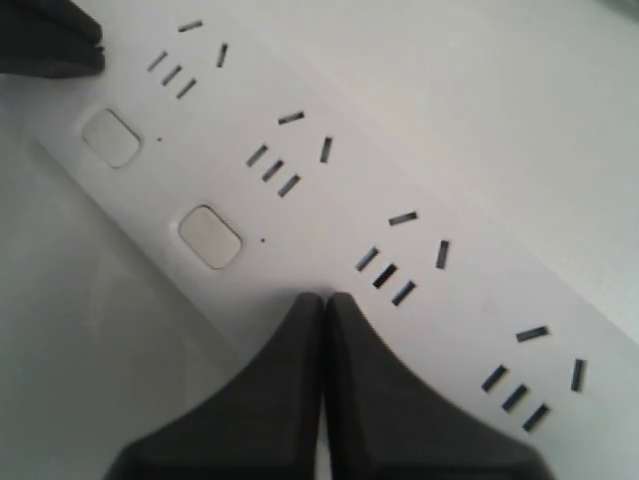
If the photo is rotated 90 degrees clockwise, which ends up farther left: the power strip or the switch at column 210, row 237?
the switch
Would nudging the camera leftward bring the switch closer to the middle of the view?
yes
